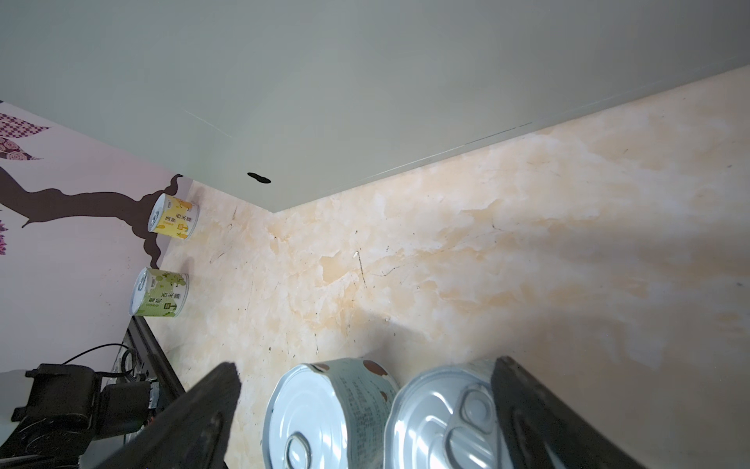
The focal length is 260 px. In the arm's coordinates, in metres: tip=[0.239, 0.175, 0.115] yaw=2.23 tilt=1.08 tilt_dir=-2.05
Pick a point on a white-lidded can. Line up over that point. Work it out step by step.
White-lidded can: at (332, 399)
Where the gripper would land: (417, 369)
Offset right in the picture ~ -0.055 m
Offset up in the picture ~ -0.014 m
Picture right, in the arm's axes = (cos(yaw), sin(yaw)) = (cos(2.23), sin(2.23)) = (-0.612, 0.790)
Picture up, in the arm's axes = (-sin(yaw), cos(yaw)) = (-0.790, -0.612)
Move = offset right * picture right + offset up * picture up = -0.055 * (-0.612, 0.790) + (-0.014) * (-0.790, -0.612) = (0.045, -0.035) m
Target = tip + move = (0.239, 0.175) + (0.045, -0.035) = (0.284, 0.140) m
Length of the move = sqrt(0.045**2 + (-0.035)**2) = 0.057 m
Already lined up (within 0.02 m)? 0.057 >= 0.02, so no
